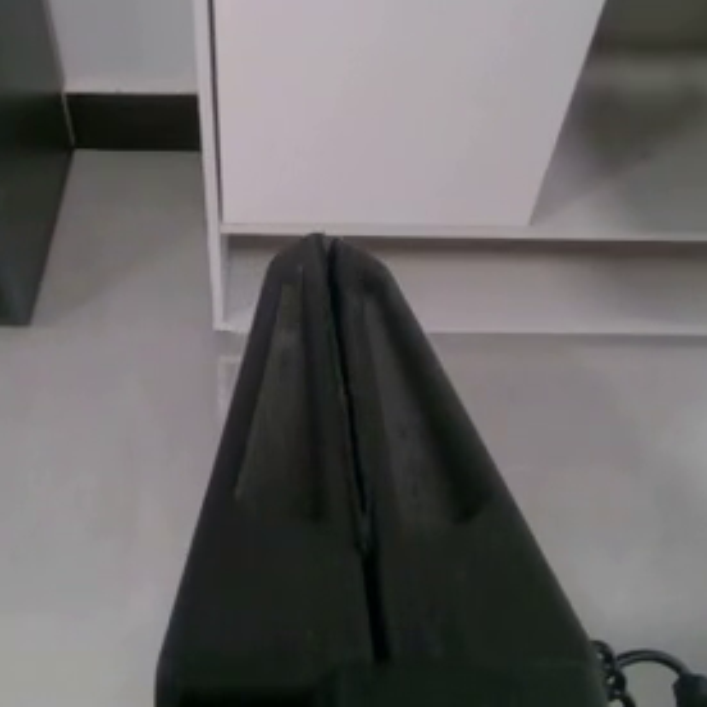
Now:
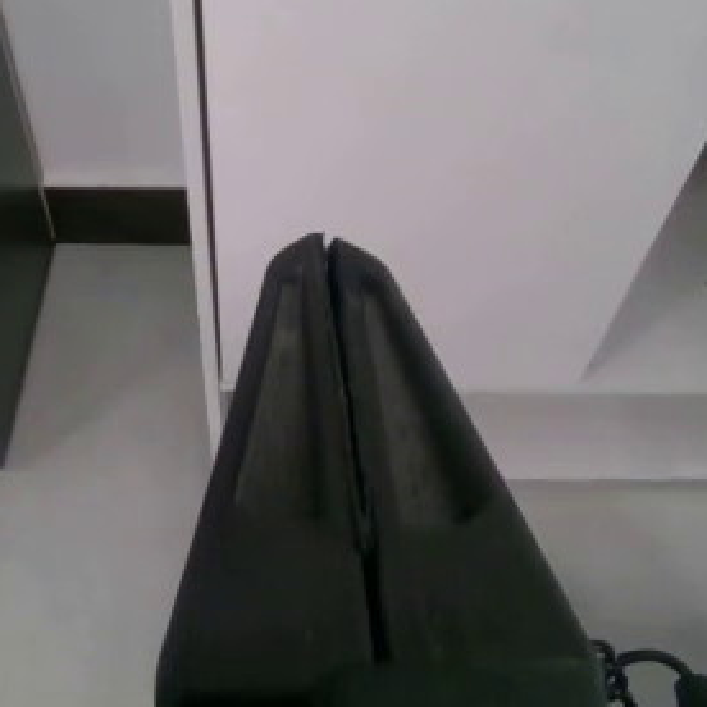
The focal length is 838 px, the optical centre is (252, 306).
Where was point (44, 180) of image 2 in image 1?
[66, 86]
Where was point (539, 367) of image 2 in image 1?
[491, 210]
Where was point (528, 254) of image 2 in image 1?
[474, 95]
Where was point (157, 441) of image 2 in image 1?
[166, 306]
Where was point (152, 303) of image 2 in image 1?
[161, 197]
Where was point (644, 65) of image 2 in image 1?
out of view
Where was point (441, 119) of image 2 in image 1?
out of view
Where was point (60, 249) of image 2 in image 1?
[78, 154]
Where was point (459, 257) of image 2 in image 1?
[418, 98]
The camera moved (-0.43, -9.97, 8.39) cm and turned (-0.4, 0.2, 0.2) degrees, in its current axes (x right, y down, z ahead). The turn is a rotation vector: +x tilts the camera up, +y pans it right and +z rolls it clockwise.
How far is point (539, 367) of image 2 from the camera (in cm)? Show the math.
Match in image 1: (491, 210)
Lens distortion: small
Corrected for the turn = (491, 210) rotated by (0.4, -0.2, -0.2) degrees = (488, 203)
Parallax in y = 203 − 367 = -164 px
Pixels from centre = 203 − 306 = -103 px
Depth = (focal length × move down − pixels from centre × move ahead) / parallax = (838 × (-9.97) − (-103) × 8.39) / (-164) = (-8354.86 − (-864.17)) / (-164) = -7490.69 / (-164) = 45.7 cm
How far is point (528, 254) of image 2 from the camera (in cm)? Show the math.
Match in image 1: (474, 95)
Lens distortion: small
Corrected for the turn = (474, 95) rotated by (0.4, -0.2, -0.2) degrees = (471, 88)
Parallax in y = 88 − 254 = -166 px
Pixels from centre = 88 − 306 = -218 px
Depth = (focal length × move down − pixels from centre × move ahead) / parallax = (838 × (-9.97) − (-218) × 8.39) / (-166) = (-8354.86 − (-1829.02)) / (-166) = -6525.84 / (-166) = 39.3 cm
